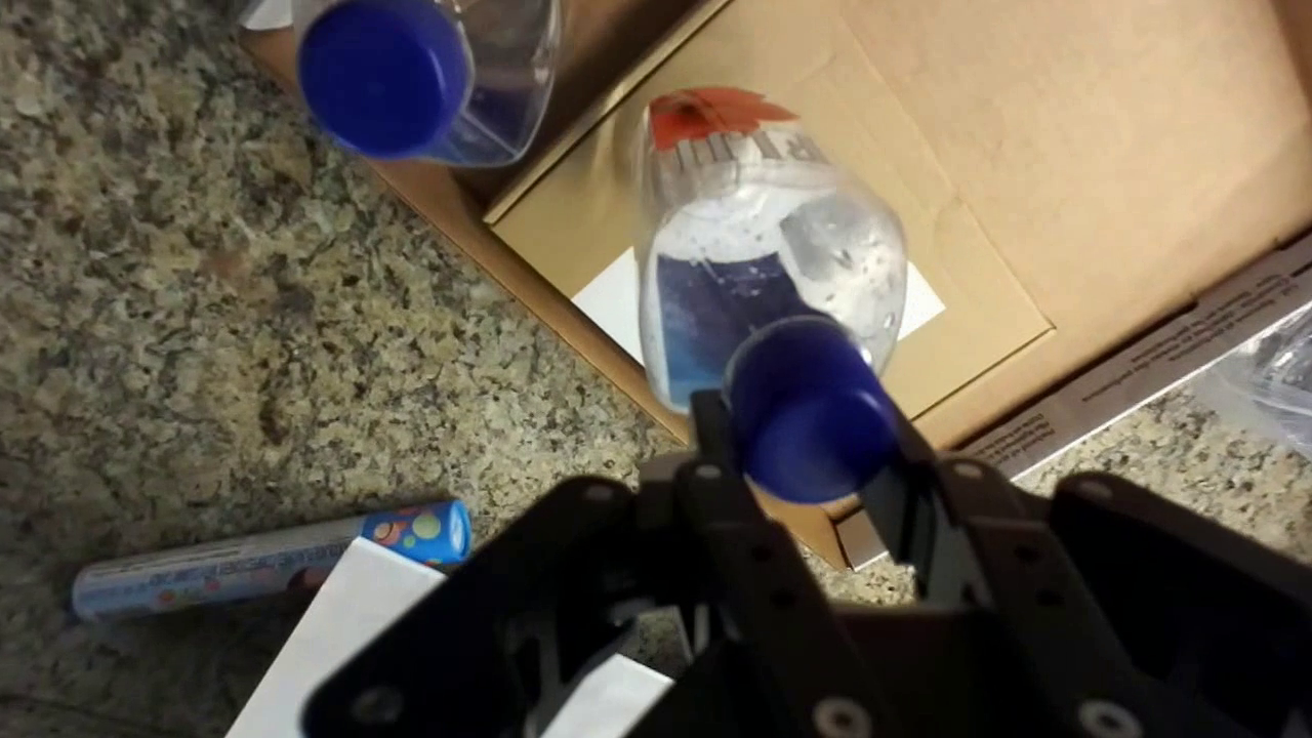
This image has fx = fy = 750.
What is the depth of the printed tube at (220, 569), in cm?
41.8
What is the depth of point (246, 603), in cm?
46.0
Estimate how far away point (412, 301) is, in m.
0.37
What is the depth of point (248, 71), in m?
0.31
